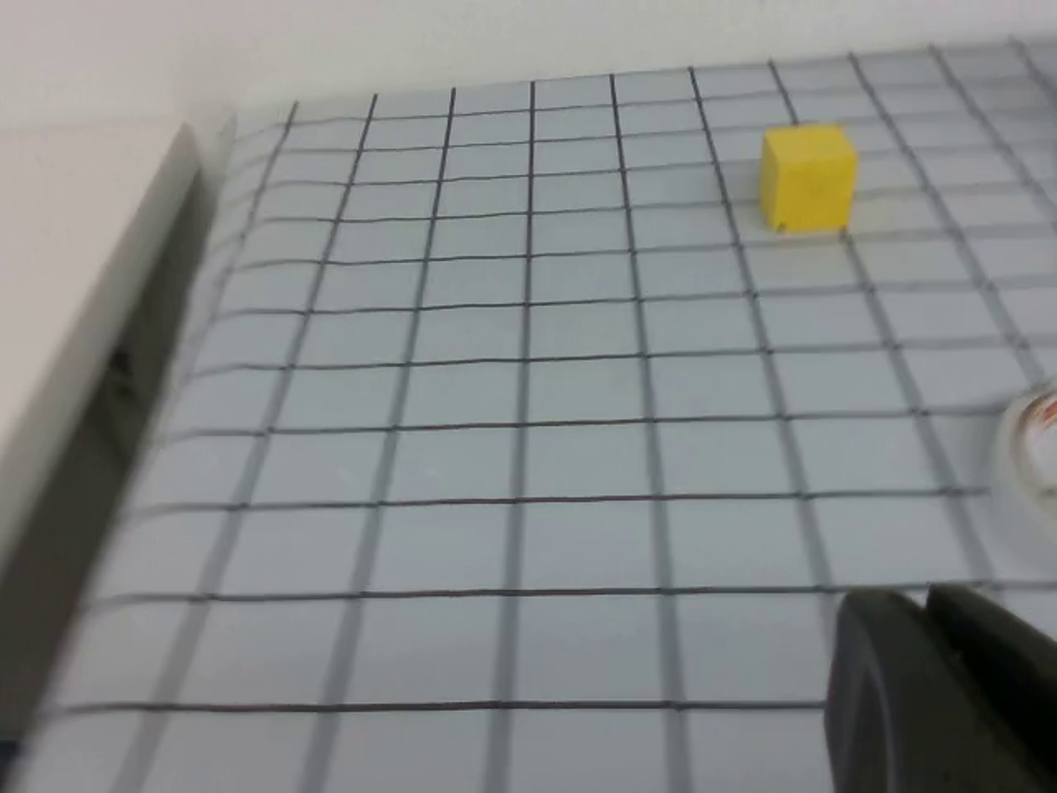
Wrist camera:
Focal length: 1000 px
Query: Could you estimate how far the yellow cube is from the camera?
Result: Somewhere near 44.9cm.
Query: Planning a pinch grasp on the yellow cube: how wide is it?
Result: About 4.2cm, judging by the image.
